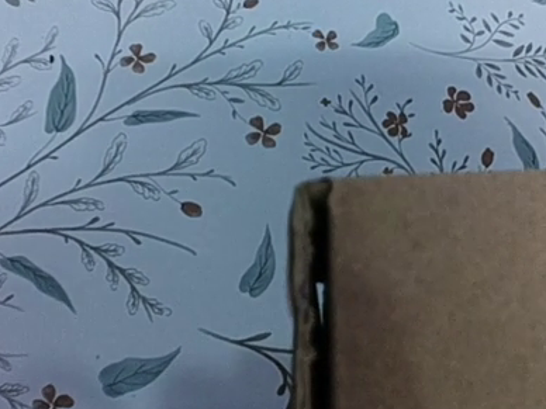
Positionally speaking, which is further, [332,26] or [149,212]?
[332,26]

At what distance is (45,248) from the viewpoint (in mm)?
167

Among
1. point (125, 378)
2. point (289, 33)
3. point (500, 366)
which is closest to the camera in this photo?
point (500, 366)

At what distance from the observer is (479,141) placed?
204mm

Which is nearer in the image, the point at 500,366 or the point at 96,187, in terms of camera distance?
the point at 500,366

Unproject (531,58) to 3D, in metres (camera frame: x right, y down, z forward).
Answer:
(0.138, -0.078, 0.223)

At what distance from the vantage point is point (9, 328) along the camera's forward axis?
0.158 meters

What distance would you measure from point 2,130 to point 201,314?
0.360 ft

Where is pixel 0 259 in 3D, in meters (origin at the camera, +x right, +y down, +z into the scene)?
(-0.104, 0.022, 0.163)

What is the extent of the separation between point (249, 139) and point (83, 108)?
7.0cm

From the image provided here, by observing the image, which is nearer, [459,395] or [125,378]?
[459,395]

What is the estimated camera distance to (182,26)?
0.649ft

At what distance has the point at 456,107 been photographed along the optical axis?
20.7cm

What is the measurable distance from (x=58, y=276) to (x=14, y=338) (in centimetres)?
3.0

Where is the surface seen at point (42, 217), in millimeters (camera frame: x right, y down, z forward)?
(-88, 6, 170)

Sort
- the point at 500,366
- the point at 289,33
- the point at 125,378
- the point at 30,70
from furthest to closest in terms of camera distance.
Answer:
1. the point at 289,33
2. the point at 30,70
3. the point at 125,378
4. the point at 500,366

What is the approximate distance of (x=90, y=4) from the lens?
0.638ft

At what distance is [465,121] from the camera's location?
0.676 ft

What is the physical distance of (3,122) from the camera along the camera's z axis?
17.6 cm

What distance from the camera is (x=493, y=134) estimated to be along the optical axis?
20.7 centimetres

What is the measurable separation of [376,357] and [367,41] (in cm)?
19.0

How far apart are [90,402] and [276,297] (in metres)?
0.080

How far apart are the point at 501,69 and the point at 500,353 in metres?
0.214
